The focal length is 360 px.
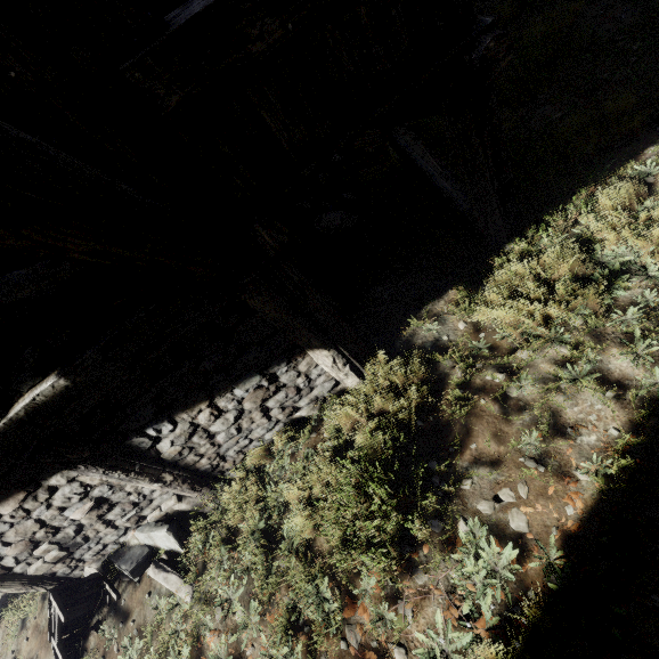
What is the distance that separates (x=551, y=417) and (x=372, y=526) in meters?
1.70

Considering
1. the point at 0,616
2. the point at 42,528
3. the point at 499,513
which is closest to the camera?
the point at 499,513

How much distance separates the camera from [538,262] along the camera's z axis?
3.79m

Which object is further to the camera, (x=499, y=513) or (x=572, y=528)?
(x=499, y=513)

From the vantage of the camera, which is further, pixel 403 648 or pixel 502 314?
pixel 502 314

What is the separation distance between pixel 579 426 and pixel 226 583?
147 inches

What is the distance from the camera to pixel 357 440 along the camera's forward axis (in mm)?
3654

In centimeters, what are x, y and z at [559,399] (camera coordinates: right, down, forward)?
(190, 58, 307)

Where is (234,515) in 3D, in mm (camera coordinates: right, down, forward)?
(-1112, 2166, 4223)

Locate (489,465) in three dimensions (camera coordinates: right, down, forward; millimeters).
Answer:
(1332, 1142, 3091)

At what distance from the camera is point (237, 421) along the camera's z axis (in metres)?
3.97

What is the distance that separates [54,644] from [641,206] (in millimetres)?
7917

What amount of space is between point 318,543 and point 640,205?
4.50 metres

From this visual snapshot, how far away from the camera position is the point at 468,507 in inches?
119

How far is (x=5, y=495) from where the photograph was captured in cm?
340

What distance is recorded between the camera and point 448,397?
11.7ft

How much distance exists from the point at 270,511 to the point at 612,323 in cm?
373

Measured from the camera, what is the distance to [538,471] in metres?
2.87

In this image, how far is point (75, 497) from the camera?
385 centimetres

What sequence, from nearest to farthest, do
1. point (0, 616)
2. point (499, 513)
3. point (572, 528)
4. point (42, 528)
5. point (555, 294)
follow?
point (572, 528)
point (499, 513)
point (555, 294)
point (42, 528)
point (0, 616)

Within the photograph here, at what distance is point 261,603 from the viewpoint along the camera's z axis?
3517mm

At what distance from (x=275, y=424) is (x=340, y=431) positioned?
2.60ft

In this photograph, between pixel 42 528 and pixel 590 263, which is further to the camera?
pixel 42 528
